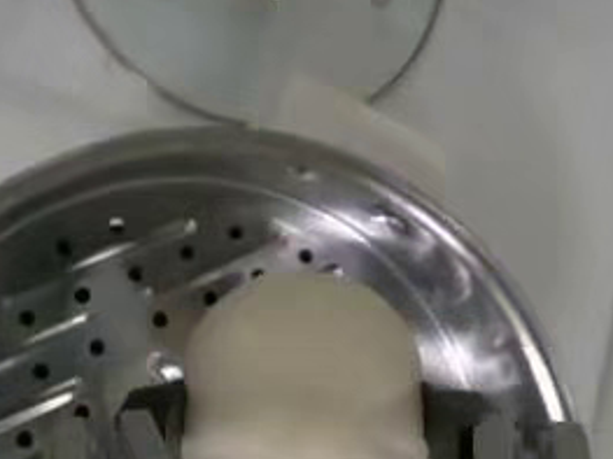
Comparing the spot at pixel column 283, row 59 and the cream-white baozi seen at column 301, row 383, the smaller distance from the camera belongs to the cream-white baozi seen at column 301, row 383.
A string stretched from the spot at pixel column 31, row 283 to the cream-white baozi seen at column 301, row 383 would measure 16.1 cm.
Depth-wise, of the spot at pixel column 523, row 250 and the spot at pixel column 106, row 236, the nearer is the spot at pixel column 106, row 236.
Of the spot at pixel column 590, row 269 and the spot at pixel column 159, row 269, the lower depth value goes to the spot at pixel column 159, row 269.
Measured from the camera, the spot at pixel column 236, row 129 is 28.4 cm away.
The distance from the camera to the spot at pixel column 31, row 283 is 31.7 cm.
